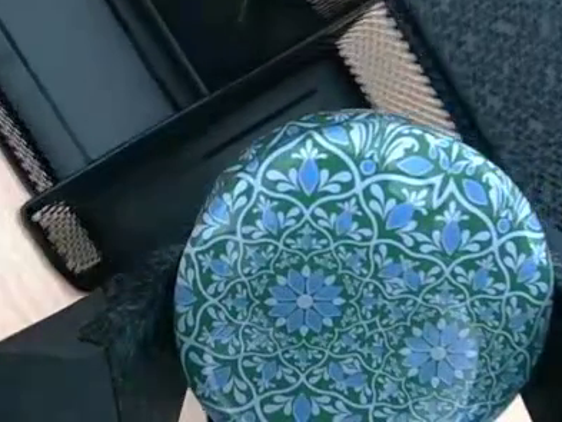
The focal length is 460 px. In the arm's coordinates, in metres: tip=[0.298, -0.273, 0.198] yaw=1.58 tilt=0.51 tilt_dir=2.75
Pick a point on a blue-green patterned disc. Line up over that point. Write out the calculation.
Blue-green patterned disc: pixel (365, 269)
Where the gripper would land: (340, 244)
Error right in the picture ~ -0.009 m (measured in the arm's xy plane; from this camera angle, the point appears right of the landing spot)
Error up in the picture ~ -0.002 m
Picture right, in the arm's axes = (cos(yaw), sin(yaw)) = (cos(1.58), sin(1.58)) = (-0.009, 1.000)
Picture up, in the arm's axes = (-sin(yaw), cos(yaw)) = (-1.000, -0.009)
Move = error right * picture right + error up * picture up = -0.009 * (-0.009, 1.000) + (-0.002) * (-1.000, -0.009) = (0.002, -0.009) m
Target = tip + move = (0.298, -0.273) + (0.002, -0.009) = (0.300, -0.282) m
Length of the move = sqrt(0.002**2 + (-0.009)**2) = 0.009 m
Lined up before moving (within 0.02 m)? 0.009 < 0.02, so yes
